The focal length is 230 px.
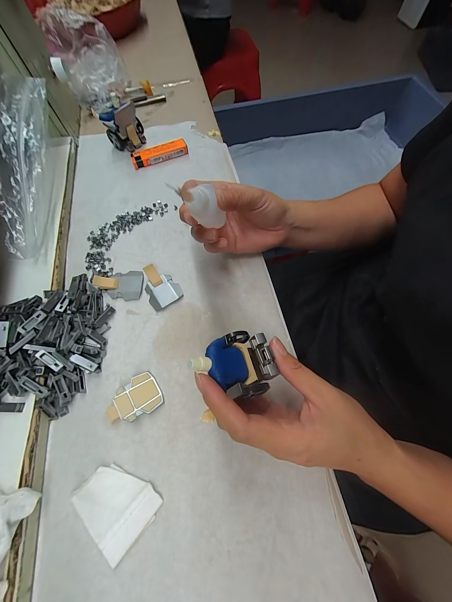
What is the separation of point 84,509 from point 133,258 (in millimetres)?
227

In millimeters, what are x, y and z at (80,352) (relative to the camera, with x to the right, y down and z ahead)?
(-134, 48, 212)

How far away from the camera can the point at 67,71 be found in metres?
0.315

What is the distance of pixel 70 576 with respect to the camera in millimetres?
163

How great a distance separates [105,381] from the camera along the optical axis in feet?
0.710

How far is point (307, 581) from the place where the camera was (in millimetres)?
161

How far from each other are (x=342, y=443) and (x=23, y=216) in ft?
1.129

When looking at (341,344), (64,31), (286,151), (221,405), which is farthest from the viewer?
(286,151)

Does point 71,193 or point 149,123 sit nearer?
point 71,193

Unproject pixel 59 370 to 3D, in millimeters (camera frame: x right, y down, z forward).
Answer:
(-148, 62, 205)

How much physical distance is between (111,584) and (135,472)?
0.215 feet

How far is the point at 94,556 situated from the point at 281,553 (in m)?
0.136

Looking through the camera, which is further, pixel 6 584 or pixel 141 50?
pixel 141 50

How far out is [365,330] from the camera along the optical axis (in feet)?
0.905

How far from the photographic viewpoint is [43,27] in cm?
32.1

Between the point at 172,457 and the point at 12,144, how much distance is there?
1.103ft

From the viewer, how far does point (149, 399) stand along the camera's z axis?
20.5 cm

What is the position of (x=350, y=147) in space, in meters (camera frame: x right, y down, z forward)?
(0.375, -0.463, 0.697)

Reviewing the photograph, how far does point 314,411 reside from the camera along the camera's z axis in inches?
6.08

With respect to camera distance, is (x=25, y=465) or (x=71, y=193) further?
(x=71, y=193)

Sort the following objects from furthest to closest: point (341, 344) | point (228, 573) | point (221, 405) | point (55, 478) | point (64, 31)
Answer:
point (64, 31) > point (341, 344) > point (55, 478) > point (228, 573) > point (221, 405)

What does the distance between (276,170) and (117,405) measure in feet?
2.369

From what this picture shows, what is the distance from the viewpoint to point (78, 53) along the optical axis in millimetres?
349
